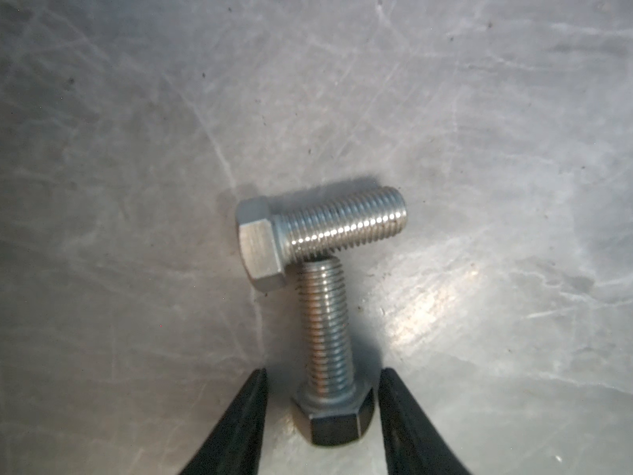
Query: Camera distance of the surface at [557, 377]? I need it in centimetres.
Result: Its depth is about 10.0 cm.
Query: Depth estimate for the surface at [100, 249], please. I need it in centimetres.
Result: 9.4 cm, roughly.
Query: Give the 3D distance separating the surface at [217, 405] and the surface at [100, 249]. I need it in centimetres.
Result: Approximately 6.6 cm.
